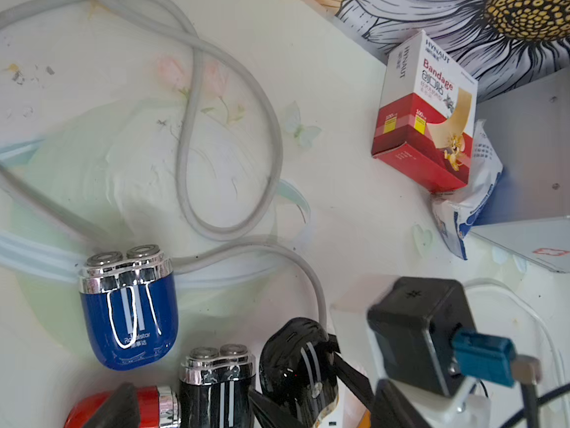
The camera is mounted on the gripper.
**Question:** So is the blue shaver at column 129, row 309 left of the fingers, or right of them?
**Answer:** left

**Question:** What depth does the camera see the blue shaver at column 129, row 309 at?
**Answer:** 20.4 cm

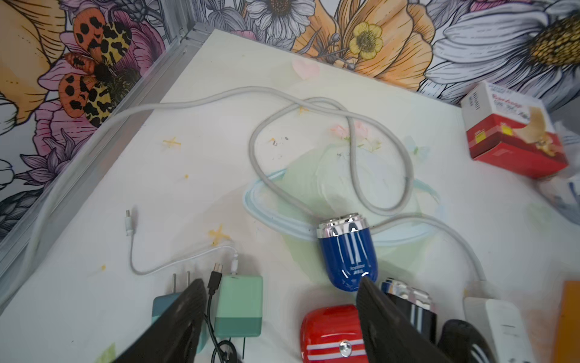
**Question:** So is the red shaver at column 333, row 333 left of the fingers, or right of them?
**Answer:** right

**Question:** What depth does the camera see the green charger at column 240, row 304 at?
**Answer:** 18.2 cm

